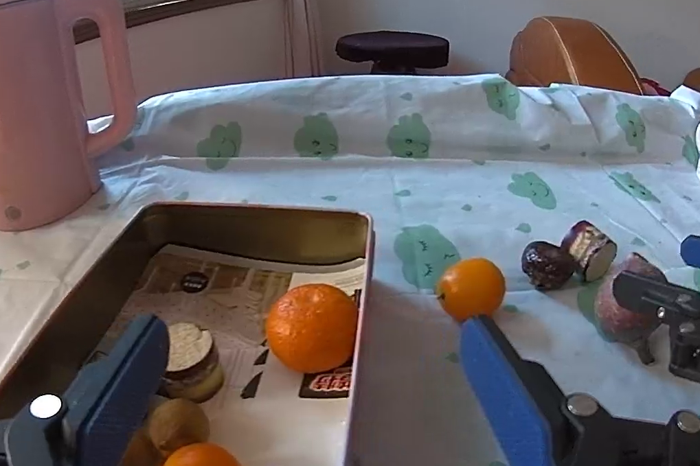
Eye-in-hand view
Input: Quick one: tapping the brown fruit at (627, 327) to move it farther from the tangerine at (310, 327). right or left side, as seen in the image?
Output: left
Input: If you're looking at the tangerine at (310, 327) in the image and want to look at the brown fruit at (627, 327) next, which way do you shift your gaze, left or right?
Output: right
